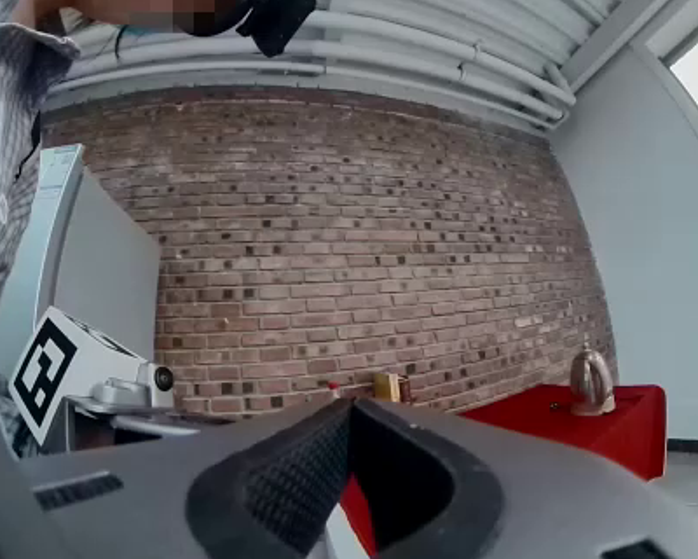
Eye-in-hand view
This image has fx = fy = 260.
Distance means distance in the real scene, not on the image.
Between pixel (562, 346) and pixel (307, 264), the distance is 4.8 ft.
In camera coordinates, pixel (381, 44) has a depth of 4.0 ft.
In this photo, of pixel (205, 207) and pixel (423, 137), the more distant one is pixel (423, 137).
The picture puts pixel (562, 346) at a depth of 4.1 ft.
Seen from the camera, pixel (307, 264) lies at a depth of 3.4 ft.
